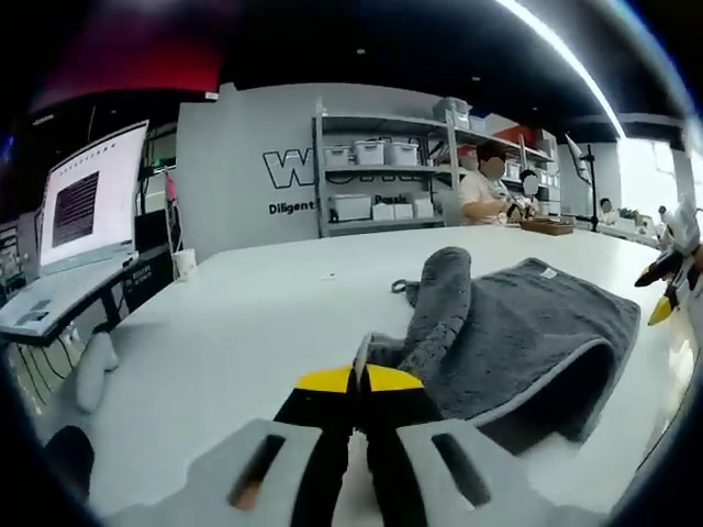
What's the camera depth reading for the spot at (x=197, y=112) (m)? Format: JSON
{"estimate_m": 2.05}
What's the range from the camera to the spot at (x=325, y=89) (m)? Format: JSON
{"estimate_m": 2.60}
Depth difference? the spot at (x=244, y=138) vs. the spot at (x=488, y=286). (Unit: m) Format: JSON
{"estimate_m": 2.06}
